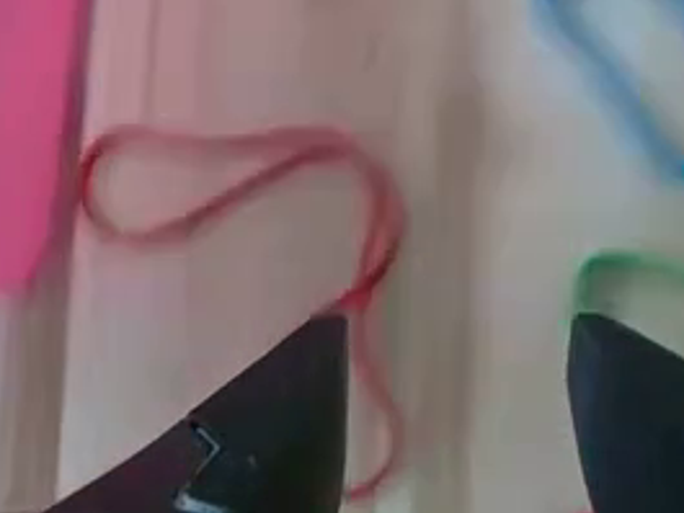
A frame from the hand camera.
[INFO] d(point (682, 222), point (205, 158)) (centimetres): 10.8
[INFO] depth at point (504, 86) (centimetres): 17.9
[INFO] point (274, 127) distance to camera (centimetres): 19.4
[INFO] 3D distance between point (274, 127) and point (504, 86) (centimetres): 5.4
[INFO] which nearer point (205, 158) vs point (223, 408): point (223, 408)
